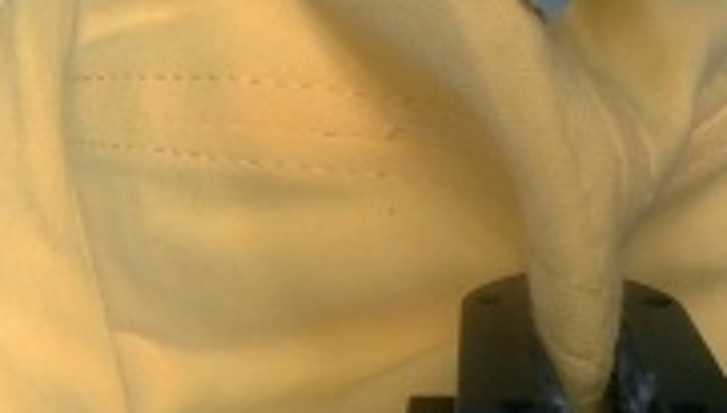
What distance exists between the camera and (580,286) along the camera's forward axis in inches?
3.40

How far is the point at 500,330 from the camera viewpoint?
9.3 centimetres

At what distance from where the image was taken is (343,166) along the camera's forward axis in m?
0.131

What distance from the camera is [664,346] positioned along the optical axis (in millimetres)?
87

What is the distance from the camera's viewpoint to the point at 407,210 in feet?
0.423

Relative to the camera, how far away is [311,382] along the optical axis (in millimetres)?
144

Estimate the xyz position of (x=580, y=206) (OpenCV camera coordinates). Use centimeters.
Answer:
(2.2, 0.0, 8.6)

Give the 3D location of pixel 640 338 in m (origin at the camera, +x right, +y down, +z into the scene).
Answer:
(0.029, 0.014, 0.089)

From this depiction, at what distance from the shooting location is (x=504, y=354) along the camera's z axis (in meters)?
0.087

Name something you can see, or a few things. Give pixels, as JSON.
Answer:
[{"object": "hat", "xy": [291, 234]}]

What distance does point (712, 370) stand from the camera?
81mm
